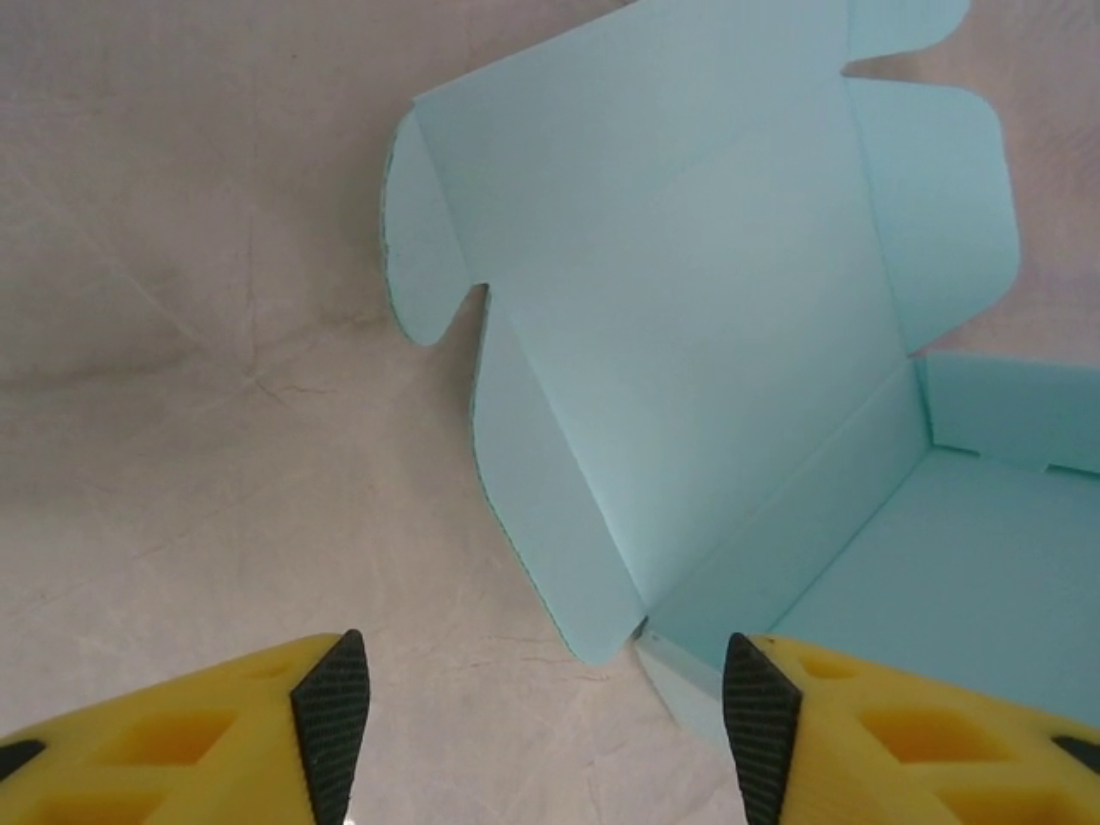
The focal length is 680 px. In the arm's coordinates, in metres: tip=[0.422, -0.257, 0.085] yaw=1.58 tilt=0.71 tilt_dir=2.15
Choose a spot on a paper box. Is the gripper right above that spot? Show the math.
Paper box: pixel (719, 236)
Going straight down, the gripper lands at: (375, 562)
Error right in the image ≈ 0.099 m
Error up in the image ≈ 0.074 m
Image right, in the arm's axes = (cos(yaw), sin(yaw)) = (cos(1.58), sin(1.58)) = (-0.009, 1.000)
Image up, in the arm's axes = (-sin(yaw), cos(yaw)) = (-1.000, -0.009)
Move = error right * image right + error up * image up = 0.099 * (-0.009, 1.000) + 0.074 * (-1.000, -0.009) = (-0.075, 0.098) m
Goal = tip + move = (0.422, -0.257) + (-0.075, 0.098) = (0.347, -0.159) m
Length of the move = sqrt((-0.075)^2 + 0.098^2) = 0.123 m
Lined up (within 0.02 m)? 0.123 >= 0.02, so no
